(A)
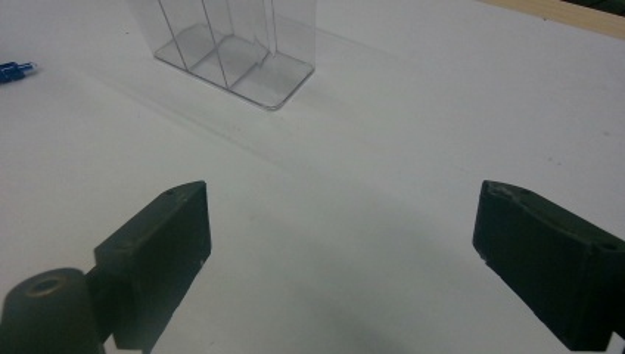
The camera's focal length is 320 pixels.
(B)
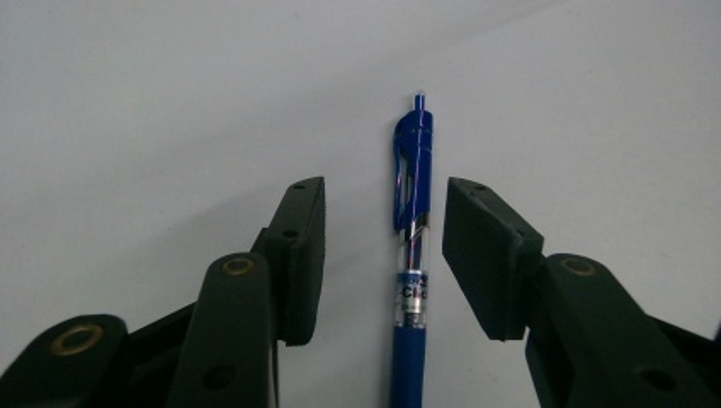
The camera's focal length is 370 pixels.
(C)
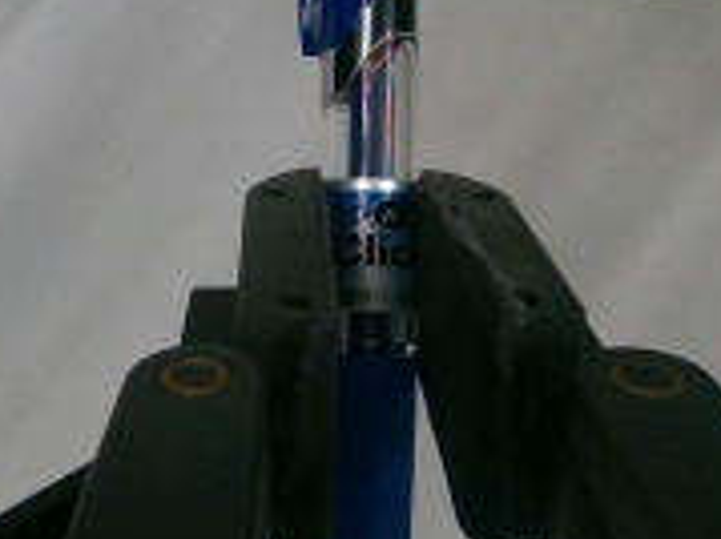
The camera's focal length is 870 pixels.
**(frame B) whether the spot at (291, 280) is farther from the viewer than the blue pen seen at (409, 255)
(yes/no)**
no

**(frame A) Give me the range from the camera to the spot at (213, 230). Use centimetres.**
17.5

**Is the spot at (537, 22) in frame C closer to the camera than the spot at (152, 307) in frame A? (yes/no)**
no

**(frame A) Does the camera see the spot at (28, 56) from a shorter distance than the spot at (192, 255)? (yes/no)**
no

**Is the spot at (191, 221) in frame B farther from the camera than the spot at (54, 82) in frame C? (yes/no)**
no

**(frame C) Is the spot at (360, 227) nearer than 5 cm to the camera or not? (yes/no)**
no

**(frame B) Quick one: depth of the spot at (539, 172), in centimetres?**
16.4

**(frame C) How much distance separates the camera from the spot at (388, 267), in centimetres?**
10.3

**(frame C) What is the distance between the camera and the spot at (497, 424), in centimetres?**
8.2

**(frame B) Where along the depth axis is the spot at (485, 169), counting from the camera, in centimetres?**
16.0

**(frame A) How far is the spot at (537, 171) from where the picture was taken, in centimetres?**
20.0

